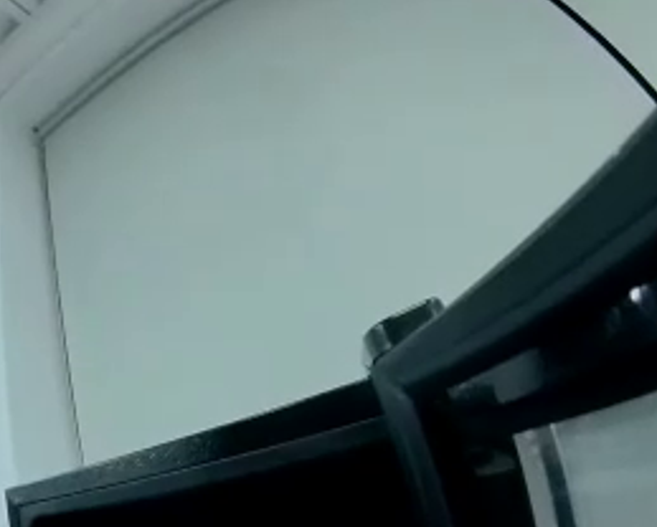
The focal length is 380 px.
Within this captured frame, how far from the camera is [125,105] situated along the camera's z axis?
1.357 m

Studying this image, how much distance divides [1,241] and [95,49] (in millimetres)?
933

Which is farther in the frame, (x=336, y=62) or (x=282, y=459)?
(x=336, y=62)

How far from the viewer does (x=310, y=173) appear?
41.47 inches

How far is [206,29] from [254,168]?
2.440 ft

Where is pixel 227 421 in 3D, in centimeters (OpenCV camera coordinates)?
(-21.5, 36.2, 82.3)

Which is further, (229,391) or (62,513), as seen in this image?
(229,391)

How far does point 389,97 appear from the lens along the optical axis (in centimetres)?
110.6

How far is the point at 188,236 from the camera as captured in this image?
105.0 cm

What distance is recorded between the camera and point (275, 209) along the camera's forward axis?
102.9 centimetres

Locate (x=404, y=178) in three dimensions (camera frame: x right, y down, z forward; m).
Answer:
(0.181, -0.199, 1.001)

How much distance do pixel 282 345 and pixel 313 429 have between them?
2.240 ft

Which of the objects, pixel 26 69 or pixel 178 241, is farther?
pixel 26 69

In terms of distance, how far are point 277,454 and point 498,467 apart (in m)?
0.121

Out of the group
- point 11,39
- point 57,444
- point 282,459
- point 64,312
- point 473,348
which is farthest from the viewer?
point 11,39

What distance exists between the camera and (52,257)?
1.145 m

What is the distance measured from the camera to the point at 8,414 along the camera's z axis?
681mm

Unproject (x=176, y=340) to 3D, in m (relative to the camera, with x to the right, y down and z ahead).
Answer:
(-0.381, 0.190, 0.930)

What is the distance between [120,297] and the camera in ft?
3.334

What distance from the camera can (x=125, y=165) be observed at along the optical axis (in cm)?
122.4

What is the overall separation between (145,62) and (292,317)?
1.240 metres

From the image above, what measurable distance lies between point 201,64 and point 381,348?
1.436m

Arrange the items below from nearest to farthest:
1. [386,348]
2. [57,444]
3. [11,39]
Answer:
1. [386,348]
2. [57,444]
3. [11,39]
